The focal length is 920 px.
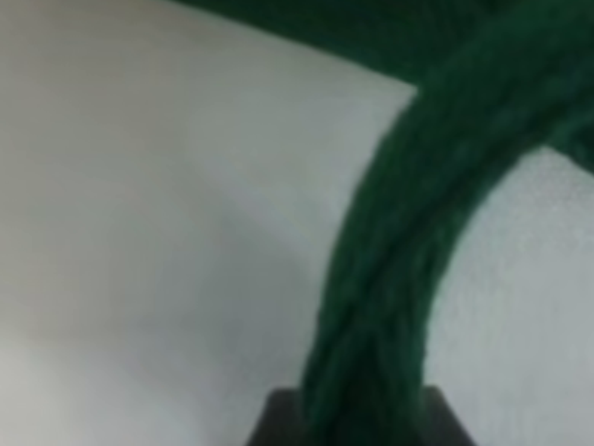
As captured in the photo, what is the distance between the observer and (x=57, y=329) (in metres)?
0.18

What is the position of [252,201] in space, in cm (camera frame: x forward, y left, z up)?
(16.6, 0.8, 0.4)

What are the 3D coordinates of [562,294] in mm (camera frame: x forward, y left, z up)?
(164, -47, -13)

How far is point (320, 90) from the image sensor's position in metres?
0.16

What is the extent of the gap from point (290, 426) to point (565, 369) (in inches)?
3.35

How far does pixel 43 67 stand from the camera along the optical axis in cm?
16.2

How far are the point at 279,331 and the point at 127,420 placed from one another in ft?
0.12

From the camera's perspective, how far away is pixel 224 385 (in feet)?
0.58

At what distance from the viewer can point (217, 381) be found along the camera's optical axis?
176mm

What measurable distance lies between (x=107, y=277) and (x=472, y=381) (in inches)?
2.77

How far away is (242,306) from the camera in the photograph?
0.17 m

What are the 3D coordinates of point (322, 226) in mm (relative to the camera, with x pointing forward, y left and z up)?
(165, -4, -1)

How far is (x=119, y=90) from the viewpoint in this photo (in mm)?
163

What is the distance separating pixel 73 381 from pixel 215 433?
29 mm

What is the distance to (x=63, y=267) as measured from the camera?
17.3cm

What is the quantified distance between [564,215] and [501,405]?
0.04 meters

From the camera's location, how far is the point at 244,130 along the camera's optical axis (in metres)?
0.16
